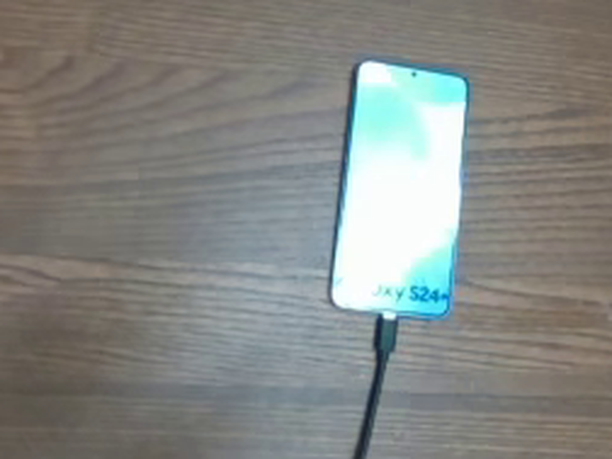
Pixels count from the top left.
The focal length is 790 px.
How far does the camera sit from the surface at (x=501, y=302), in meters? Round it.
~0.50 meters.
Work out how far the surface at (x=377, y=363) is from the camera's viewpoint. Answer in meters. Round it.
~0.48 meters.
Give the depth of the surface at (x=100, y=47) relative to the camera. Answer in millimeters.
~486 millimeters.
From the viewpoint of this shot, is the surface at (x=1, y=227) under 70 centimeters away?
Yes.
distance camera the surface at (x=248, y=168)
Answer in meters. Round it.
~0.49 meters.
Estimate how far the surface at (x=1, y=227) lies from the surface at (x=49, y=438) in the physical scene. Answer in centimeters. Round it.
~12 centimeters.
